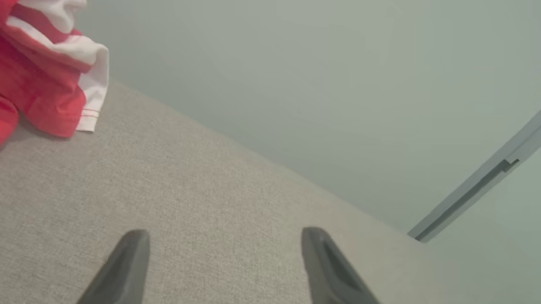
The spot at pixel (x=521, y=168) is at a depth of 839 mm.
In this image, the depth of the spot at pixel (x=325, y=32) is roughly 682 mm.
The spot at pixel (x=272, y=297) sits 263 mm from the camera.
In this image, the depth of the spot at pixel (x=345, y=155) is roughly 797 mm.
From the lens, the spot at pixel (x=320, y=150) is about 789 mm away.
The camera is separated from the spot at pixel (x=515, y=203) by 880 mm.
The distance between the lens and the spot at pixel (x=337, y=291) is 80 mm.
